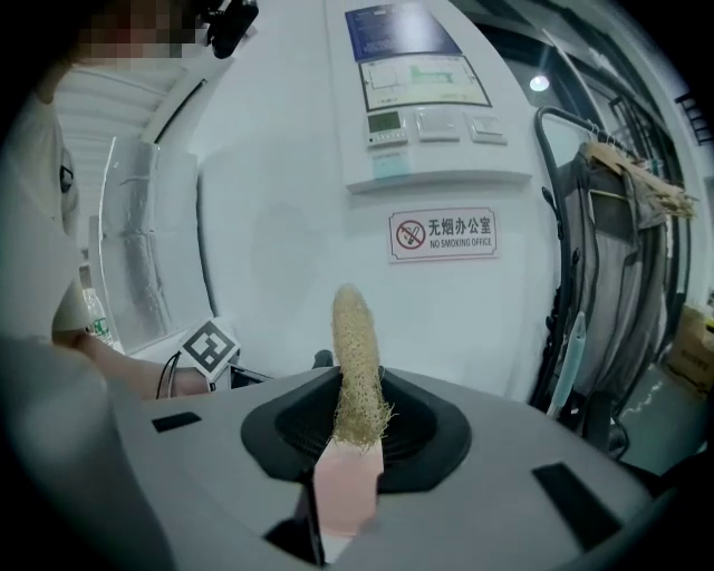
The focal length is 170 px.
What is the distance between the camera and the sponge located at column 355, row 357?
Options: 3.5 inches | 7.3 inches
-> 3.5 inches
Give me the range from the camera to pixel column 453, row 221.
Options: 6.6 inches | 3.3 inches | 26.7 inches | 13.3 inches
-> 13.3 inches
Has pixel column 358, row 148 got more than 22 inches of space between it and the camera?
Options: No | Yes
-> No
